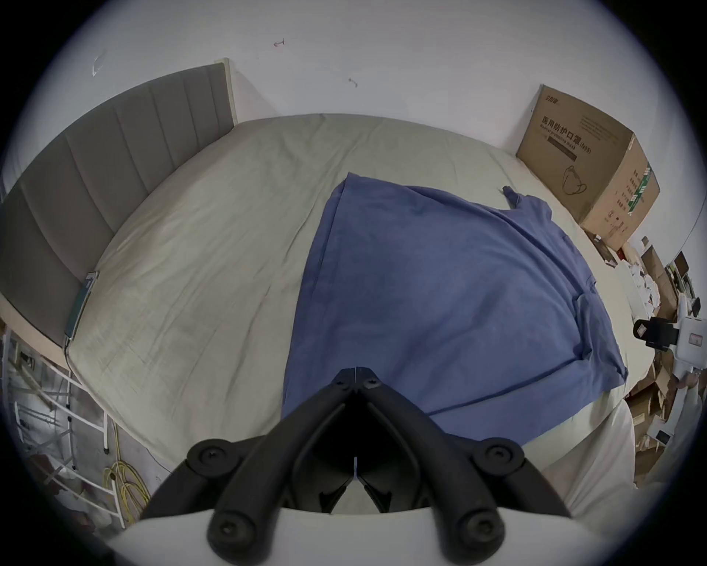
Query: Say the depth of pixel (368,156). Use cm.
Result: Looks like 45.0 cm.
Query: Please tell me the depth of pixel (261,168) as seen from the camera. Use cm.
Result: 40.1 cm or so.
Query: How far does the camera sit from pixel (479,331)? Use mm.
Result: The camera is 209 mm from pixel (479,331).
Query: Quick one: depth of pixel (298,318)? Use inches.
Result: Depth: 8.4 in.
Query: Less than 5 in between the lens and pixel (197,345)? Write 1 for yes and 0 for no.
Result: 0
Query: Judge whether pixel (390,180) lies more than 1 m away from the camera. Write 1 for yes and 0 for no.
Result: 0
